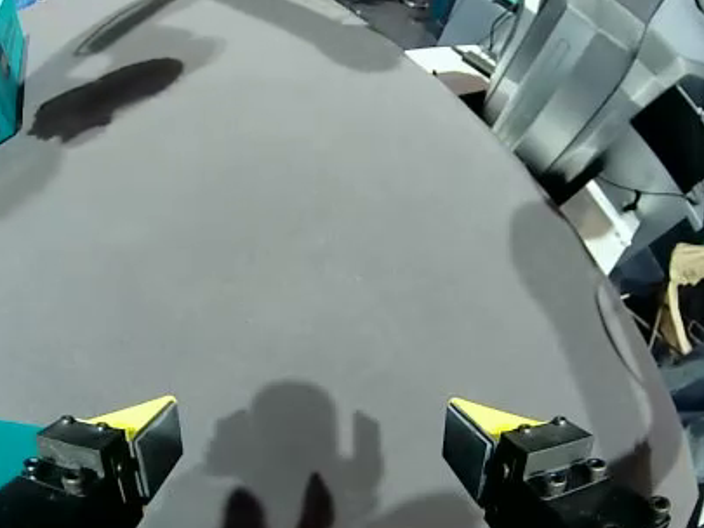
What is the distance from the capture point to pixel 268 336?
296 mm

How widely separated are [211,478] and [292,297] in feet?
0.553

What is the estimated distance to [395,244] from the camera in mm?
366

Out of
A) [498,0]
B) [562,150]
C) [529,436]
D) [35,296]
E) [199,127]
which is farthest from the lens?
[498,0]

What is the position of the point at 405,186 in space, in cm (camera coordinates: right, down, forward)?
(6.1, -8.7, 40.4)

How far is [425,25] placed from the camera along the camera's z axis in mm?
2207

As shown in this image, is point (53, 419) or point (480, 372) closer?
point (53, 419)

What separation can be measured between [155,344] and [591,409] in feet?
1.491

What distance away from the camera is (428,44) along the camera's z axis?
6.761 feet

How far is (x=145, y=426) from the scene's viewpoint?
73mm

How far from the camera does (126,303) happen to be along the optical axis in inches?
10.87

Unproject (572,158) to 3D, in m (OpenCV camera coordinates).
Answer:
(0.527, -0.251, 0.737)

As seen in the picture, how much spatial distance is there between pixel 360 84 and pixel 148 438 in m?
0.505

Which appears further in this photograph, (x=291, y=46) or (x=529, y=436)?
(x=291, y=46)

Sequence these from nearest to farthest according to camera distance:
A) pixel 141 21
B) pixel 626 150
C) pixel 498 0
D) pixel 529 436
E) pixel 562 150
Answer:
pixel 529 436, pixel 141 21, pixel 562 150, pixel 626 150, pixel 498 0

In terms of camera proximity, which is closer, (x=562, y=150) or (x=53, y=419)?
(x=53, y=419)

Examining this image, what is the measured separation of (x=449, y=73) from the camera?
0.947 metres

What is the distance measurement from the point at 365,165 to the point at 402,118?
11.1 cm

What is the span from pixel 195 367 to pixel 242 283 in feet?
0.274

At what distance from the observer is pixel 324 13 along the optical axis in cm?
56.9

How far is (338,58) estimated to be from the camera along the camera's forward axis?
498 mm

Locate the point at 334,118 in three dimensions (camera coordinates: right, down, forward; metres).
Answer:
(-0.020, -0.179, 0.430)

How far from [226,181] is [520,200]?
0.359 metres
